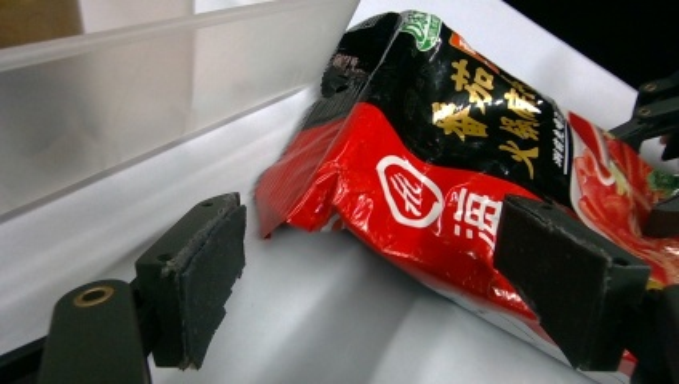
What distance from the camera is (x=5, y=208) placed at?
3.45 inches

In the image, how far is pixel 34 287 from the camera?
0.09 m

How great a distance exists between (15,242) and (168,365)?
64 mm

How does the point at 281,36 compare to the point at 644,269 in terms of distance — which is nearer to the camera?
the point at 644,269

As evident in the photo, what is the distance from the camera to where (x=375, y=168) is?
101 mm

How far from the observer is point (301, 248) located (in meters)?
0.12

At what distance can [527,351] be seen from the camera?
0.13m

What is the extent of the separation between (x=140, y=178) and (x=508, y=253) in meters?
0.11

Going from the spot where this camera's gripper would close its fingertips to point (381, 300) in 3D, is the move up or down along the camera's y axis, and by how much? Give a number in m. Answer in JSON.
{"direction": "down", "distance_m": 0.030}

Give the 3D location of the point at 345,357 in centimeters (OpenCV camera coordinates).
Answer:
(0.2, 5.1, 10.7)

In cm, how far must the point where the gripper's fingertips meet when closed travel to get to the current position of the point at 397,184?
1.4

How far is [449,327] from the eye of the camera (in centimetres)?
12.6

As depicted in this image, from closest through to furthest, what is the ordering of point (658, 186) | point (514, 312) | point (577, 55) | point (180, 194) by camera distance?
point (514, 312) → point (180, 194) → point (658, 186) → point (577, 55)

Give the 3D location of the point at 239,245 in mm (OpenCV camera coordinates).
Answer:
(-24, 13, 85)

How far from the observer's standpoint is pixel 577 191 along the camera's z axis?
14.8 centimetres

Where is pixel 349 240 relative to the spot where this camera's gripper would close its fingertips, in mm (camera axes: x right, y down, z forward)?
(-6, 11, 17)

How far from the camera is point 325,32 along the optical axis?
0.447 ft

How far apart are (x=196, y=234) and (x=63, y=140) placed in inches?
1.82

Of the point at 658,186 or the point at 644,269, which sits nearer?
the point at 644,269

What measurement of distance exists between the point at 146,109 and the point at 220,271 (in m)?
0.05

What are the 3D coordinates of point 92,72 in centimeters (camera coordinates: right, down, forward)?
(-5.3, -2.6, 7.4)

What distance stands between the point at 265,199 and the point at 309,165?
1.8 cm

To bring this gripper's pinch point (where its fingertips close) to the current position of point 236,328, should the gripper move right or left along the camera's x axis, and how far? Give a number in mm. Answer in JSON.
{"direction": "left", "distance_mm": 39}

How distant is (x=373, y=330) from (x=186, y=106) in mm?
94

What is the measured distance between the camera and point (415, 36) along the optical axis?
0.461ft

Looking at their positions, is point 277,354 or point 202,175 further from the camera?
point 202,175

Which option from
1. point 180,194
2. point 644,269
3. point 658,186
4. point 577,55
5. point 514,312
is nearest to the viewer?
point 644,269
